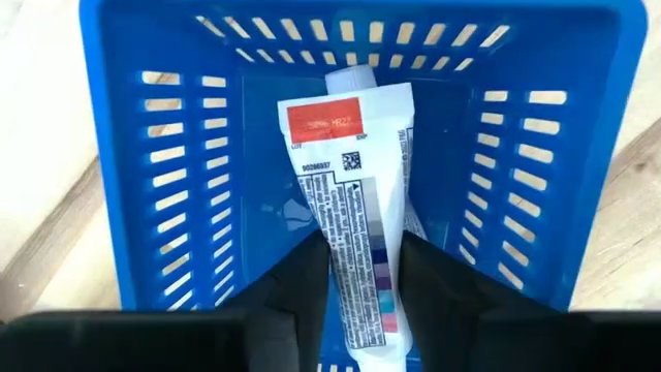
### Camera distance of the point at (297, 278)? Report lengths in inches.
2.8 in.

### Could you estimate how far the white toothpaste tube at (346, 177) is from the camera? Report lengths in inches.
3.5 in.

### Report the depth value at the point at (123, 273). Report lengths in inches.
3.5 in.

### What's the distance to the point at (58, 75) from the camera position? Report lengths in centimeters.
13.3 cm.

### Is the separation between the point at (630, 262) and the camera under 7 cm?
No.

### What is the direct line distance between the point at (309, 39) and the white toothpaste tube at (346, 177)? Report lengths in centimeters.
3.8 cm.

